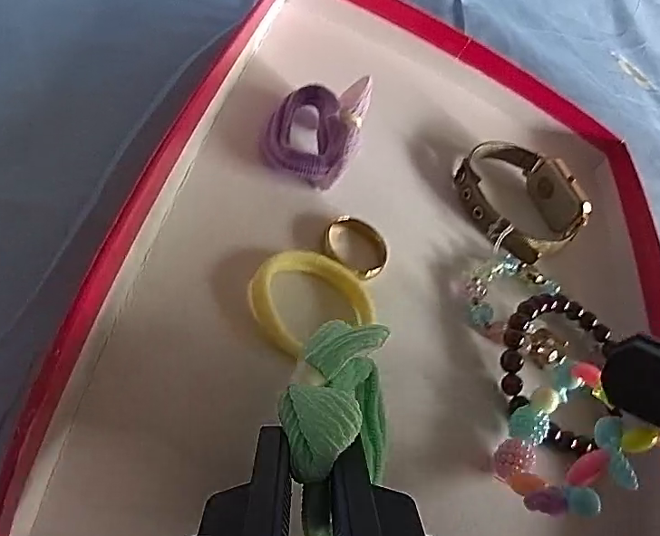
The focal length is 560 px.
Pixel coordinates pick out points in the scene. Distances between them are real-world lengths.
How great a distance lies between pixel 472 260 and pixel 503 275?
0.014 meters

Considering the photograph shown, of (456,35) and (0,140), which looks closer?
(0,140)

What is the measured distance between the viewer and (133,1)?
24.2cm

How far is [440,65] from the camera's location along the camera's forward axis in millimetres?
277

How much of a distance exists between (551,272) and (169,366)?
16.3cm

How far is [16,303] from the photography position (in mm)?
136

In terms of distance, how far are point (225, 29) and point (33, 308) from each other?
0.573ft

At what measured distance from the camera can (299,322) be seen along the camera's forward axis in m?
0.161

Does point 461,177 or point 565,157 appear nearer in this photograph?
point 461,177

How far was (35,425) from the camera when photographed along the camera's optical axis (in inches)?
3.72

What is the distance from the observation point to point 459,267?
204mm

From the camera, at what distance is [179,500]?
0.120m

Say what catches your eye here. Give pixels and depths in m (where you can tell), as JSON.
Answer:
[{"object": "gold ring", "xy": [358, 248]}, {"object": "yellow hair tie", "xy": [306, 298]}, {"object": "colourful bead bracelet", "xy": [560, 470]}, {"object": "gold watch", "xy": [524, 198], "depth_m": 0.249}, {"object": "purple heart-shaped tie", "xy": [311, 139]}, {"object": "dark bead bracelet", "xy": [519, 340]}]

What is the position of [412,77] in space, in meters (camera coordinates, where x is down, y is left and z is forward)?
(-0.096, -0.041, 0.267)

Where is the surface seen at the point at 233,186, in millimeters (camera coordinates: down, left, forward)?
(-27, 31, 180)

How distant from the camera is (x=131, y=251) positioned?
0.449 feet

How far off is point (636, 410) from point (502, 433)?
0.050 meters

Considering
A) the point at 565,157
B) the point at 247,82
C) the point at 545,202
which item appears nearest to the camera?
the point at 247,82
